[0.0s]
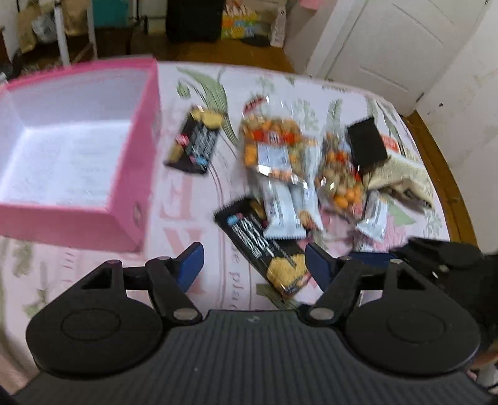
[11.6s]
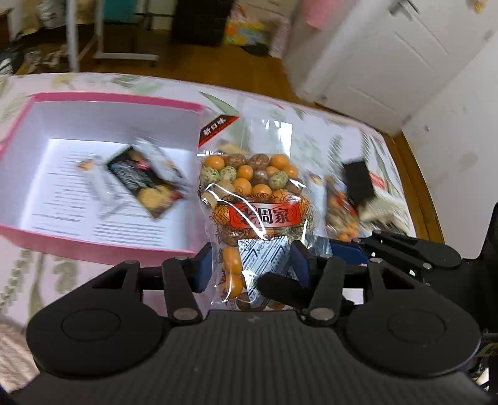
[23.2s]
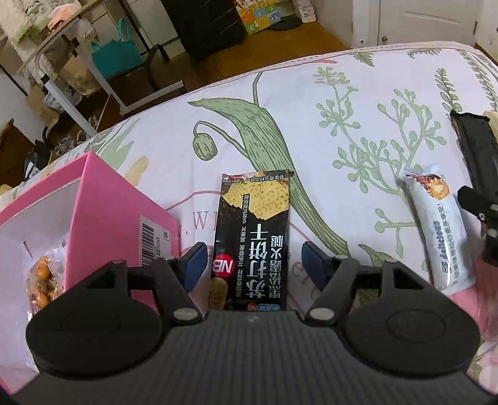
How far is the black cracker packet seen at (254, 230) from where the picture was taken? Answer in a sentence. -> From where the picture was taken, the black cracker packet seen at (254, 230) is about 162 mm away.
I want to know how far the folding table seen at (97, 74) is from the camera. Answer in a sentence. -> Along the camera's viewing axis, the folding table seen at (97, 74) is 812 mm out.
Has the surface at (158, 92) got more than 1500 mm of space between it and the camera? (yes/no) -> No
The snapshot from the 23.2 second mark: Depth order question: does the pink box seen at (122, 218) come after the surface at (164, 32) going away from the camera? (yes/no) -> No
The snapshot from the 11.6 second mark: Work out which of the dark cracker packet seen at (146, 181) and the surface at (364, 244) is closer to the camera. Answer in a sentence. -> The nearer to the camera, of the dark cracker packet seen at (146, 181) and the surface at (364, 244), is the surface at (364, 244).
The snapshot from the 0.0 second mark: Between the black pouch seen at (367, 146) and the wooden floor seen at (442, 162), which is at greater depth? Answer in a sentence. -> Of the black pouch seen at (367, 146) and the wooden floor seen at (442, 162), the one farther from the camera is the wooden floor.
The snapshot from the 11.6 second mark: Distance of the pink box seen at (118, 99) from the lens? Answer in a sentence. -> From where the picture was taken, the pink box seen at (118, 99) is about 268 mm away.
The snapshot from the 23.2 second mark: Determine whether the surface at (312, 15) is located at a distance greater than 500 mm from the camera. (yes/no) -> Yes
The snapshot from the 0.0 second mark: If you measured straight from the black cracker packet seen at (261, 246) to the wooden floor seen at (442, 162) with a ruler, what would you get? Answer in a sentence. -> From the black cracker packet seen at (261, 246) to the wooden floor seen at (442, 162) it is 1591 mm.
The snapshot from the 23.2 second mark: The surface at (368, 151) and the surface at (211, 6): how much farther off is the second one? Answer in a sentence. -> Along the optical axis, the surface at (211, 6) is offset behind the surface at (368, 151) by 734 mm.
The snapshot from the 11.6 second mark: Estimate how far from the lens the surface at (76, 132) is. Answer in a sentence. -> By my estimate, the surface at (76, 132) is 295 mm from the camera.
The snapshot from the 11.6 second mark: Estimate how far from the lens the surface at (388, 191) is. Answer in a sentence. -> Measured from the camera, the surface at (388, 191) is 453 mm away.
